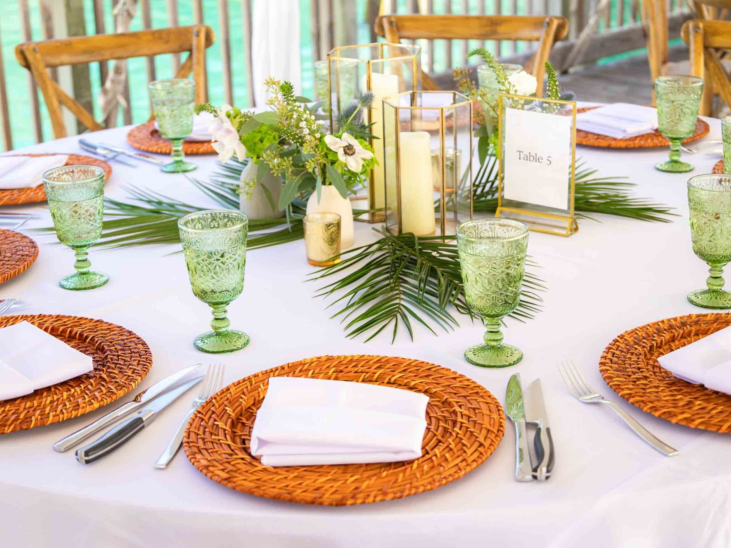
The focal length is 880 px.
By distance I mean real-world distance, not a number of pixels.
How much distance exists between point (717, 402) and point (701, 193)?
0.35 meters

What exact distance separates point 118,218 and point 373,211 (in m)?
0.47

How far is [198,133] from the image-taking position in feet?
6.89

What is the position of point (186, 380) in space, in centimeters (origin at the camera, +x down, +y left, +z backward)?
(13, 21, -104)

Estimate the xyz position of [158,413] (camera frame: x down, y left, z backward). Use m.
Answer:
(0.15, 0.23, -0.97)

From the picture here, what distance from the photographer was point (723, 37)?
2380 millimetres

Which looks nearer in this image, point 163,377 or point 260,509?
point 260,509

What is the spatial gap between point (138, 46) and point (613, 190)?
1597 mm

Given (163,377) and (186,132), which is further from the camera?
(186,132)

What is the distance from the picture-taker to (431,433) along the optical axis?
0.89 meters

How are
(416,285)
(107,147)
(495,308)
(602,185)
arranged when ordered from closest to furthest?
(495,308) → (416,285) → (602,185) → (107,147)

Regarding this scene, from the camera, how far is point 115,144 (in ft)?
6.99

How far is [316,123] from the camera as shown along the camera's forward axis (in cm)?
144

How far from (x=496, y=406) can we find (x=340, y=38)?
4.05 m

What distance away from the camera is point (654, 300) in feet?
4.05

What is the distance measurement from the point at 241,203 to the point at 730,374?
938 millimetres

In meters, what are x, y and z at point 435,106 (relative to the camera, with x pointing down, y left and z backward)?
(-0.26, -0.11, -1.38)

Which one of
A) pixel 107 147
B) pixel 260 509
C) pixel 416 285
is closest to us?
pixel 260 509

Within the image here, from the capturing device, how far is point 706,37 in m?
2.41

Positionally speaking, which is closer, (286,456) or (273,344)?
(286,456)

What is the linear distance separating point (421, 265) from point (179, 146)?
0.83 metres

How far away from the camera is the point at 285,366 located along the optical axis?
40.4 inches

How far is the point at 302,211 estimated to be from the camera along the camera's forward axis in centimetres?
164
